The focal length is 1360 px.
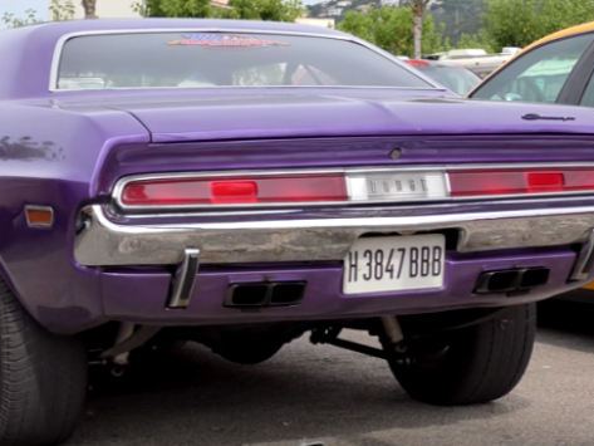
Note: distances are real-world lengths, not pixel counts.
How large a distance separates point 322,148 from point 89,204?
672 millimetres

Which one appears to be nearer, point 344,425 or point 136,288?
point 136,288

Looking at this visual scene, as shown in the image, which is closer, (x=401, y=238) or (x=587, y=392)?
(x=401, y=238)

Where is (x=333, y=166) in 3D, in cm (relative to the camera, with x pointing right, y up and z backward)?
(10, 16, -380)

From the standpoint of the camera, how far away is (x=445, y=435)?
466cm

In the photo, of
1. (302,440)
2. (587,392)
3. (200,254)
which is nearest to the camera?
(200,254)

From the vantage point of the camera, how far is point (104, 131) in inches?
143

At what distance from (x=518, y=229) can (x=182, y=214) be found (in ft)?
3.42

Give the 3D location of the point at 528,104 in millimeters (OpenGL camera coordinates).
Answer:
(735, 376, -4355)

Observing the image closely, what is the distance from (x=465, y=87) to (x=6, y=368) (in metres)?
12.4

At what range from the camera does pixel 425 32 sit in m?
52.7

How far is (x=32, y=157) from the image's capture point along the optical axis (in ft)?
12.8

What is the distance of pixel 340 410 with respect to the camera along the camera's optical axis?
200 inches

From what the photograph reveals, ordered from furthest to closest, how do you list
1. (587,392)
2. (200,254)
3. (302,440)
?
(587,392) > (302,440) > (200,254)

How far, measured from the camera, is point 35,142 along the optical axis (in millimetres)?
3930

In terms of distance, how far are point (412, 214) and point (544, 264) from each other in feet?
1.70

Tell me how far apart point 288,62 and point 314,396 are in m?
1.33

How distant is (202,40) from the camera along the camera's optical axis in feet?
16.5

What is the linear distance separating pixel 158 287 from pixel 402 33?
46361mm

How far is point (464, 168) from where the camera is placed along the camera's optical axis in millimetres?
3992

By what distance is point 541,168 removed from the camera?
4132 mm

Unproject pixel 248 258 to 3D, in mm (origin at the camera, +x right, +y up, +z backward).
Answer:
(-133, -96, -3685)
